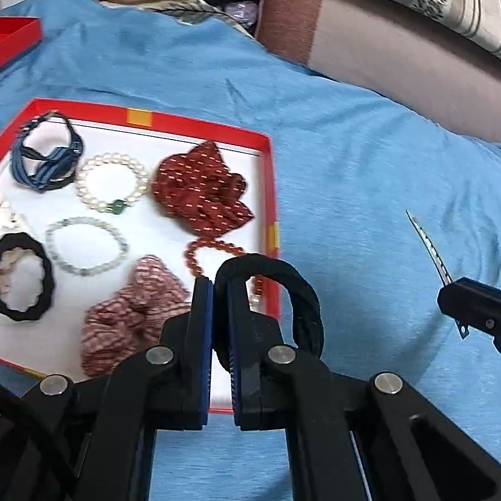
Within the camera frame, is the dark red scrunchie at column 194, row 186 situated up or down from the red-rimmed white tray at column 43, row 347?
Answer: up
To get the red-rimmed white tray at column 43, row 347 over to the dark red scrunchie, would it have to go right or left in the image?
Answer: right
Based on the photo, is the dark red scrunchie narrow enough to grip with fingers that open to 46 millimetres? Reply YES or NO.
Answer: NO
